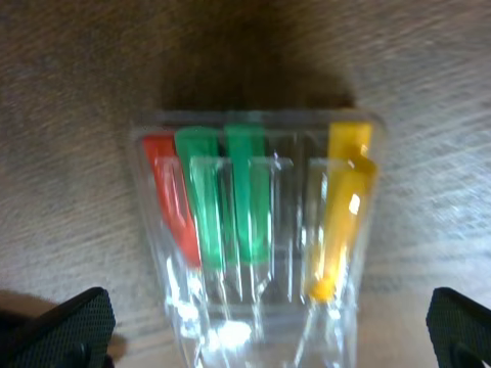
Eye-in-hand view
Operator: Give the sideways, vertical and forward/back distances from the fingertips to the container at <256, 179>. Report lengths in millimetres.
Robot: 3 millimeters left, then 26 millimeters up, then 29 millimeters forward.
